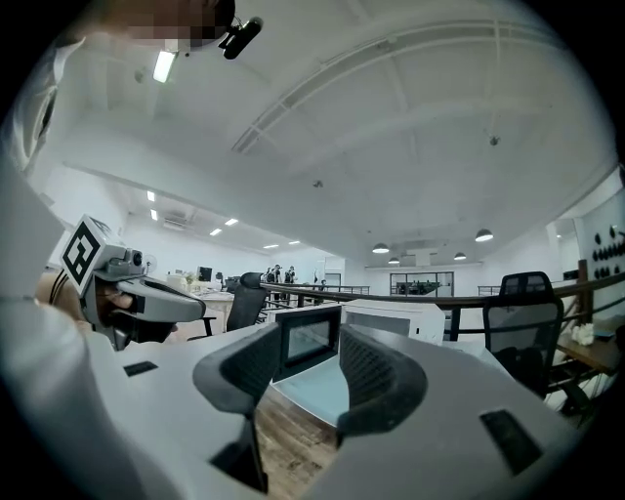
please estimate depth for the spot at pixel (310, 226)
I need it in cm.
387 centimetres
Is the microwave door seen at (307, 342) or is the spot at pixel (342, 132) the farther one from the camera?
the spot at pixel (342, 132)
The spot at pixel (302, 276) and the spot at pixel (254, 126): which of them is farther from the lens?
the spot at pixel (302, 276)
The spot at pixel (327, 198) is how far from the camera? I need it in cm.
399 centimetres
